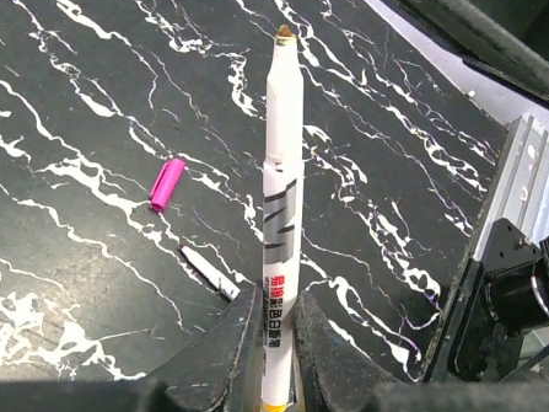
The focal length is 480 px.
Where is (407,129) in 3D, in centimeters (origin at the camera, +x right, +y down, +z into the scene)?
(14.1, -8.0, 51.7)

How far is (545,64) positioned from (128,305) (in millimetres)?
282

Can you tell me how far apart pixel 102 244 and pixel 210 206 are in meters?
0.087

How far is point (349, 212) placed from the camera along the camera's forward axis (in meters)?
0.436

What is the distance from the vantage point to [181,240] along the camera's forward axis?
353 mm

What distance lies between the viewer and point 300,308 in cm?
12.5

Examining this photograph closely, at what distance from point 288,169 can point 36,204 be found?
257 millimetres

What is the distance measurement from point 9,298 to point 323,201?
25.3cm

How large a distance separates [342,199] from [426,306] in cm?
12.4

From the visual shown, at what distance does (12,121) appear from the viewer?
0.336 meters

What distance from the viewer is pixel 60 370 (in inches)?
11.16

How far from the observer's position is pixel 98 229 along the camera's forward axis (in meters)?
0.330

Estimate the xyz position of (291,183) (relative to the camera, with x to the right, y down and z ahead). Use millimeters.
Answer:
(4, -5, 119)

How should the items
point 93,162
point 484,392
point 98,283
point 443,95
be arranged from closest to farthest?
point 484,392 < point 98,283 < point 93,162 < point 443,95

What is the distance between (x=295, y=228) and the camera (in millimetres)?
125

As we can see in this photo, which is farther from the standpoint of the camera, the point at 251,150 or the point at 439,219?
the point at 439,219

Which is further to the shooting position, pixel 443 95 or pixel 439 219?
pixel 443 95

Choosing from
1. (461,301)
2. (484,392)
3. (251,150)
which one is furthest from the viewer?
(461,301)

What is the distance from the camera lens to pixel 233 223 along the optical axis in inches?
14.88

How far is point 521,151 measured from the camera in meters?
0.597

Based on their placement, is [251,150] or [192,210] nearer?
[192,210]

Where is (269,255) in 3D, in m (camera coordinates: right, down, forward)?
(-0.001, 0.013, 0.129)

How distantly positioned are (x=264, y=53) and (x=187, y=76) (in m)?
0.090
